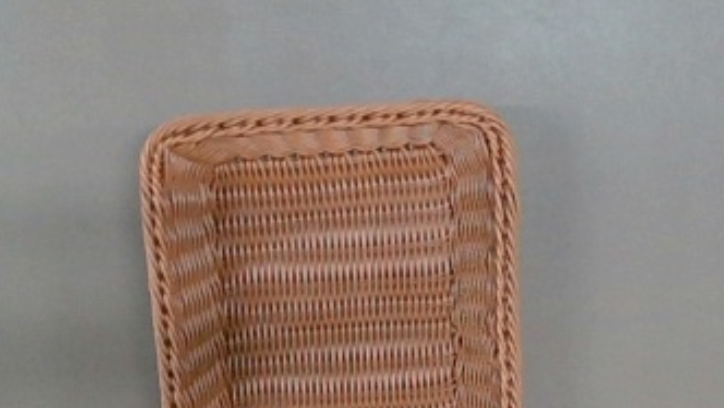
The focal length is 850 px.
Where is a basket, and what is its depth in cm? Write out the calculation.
Pixel: (332, 247)
Opposite edges: (162, 359), (517, 340)
Size in the image = sqrt((517 - 162)**2 + (359 - 340)**2) = 356 px
Real size ~ 24.1 cm
Depth = focal length * real size / size in the image = 850 * 24.1 / 356 = 57.5 cm
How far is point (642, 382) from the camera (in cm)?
64.0
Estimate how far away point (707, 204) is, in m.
0.618
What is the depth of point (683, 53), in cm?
59.9
